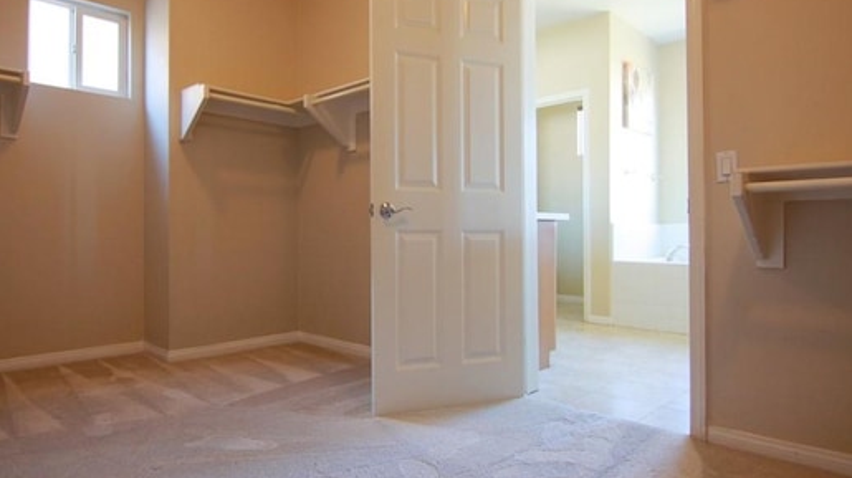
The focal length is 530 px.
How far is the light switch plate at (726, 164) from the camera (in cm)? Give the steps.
Edge pixels: (726, 150), (726, 182)
True size ≈ 12.0 cm
Apparent size = 182 - 150 = 32 px
Distance = focal length × true size / apparent size = 530 × 12.0 / 32 = 198.8 cm
